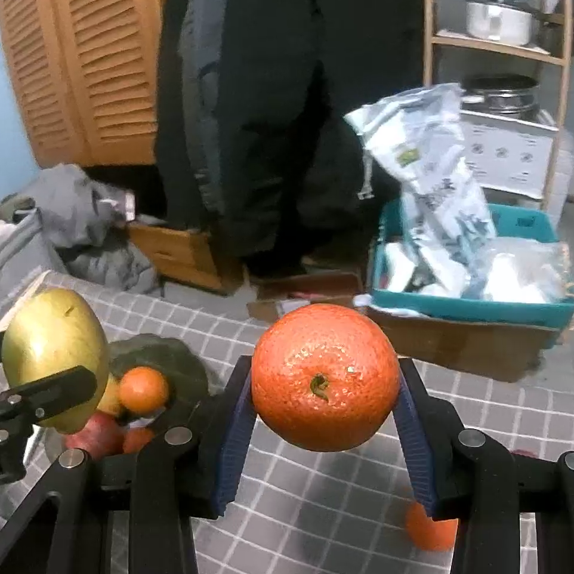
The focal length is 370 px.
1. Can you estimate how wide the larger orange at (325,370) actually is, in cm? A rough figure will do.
4 cm, roughly.
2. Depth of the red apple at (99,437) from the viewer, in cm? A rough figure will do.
I'd say 32 cm.
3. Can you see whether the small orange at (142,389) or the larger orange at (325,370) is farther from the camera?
The small orange sits farther back.
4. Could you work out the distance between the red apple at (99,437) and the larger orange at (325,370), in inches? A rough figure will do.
Roughly 15 in in a straight line.
